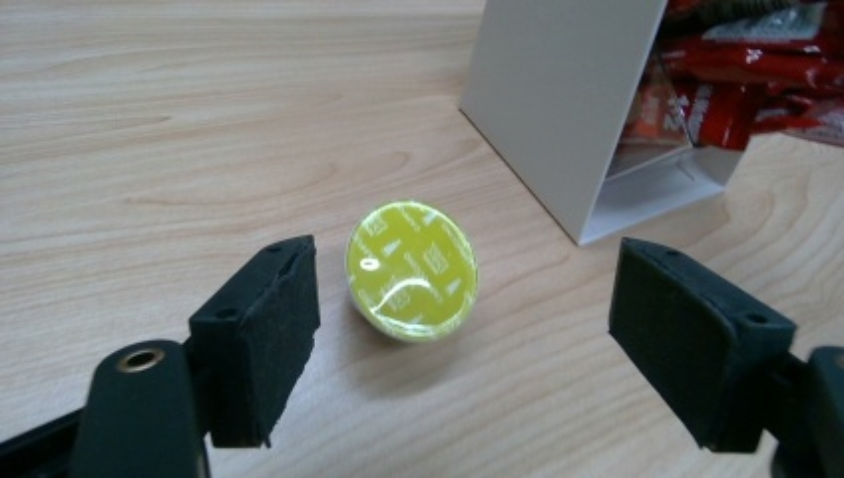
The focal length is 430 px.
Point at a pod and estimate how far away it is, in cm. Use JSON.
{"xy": [413, 269], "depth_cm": 15.3}
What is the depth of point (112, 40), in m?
0.264
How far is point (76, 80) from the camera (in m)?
0.235
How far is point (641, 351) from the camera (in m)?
0.087
